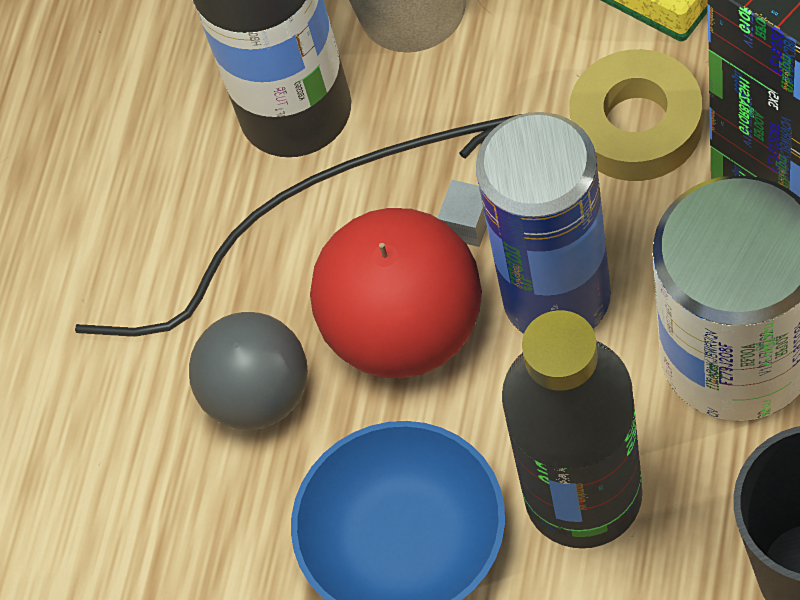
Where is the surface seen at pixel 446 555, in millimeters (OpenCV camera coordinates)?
(22, 119, 1024)

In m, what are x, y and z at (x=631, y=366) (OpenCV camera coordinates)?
(0.111, 0.032, 1.059)

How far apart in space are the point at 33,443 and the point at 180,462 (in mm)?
76

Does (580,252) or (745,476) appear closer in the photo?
(745,476)

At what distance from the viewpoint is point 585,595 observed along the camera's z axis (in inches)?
39.78

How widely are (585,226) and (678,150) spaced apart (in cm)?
13.1

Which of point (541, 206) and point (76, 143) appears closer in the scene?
point (541, 206)

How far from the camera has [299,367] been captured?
1.04 meters

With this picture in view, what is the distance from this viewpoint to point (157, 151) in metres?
1.15

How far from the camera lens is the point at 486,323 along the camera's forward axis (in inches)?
42.54

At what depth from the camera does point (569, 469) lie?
0.94m

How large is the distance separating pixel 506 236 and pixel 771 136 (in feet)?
0.42

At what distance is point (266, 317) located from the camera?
1.05m

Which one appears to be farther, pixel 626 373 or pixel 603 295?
pixel 603 295

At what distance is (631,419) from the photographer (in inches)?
36.93

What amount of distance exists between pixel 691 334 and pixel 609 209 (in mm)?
145

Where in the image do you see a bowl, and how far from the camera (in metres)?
[398,516], 1.036 metres

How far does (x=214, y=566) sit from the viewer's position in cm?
104.1

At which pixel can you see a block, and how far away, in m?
(464, 212), 1.087 m
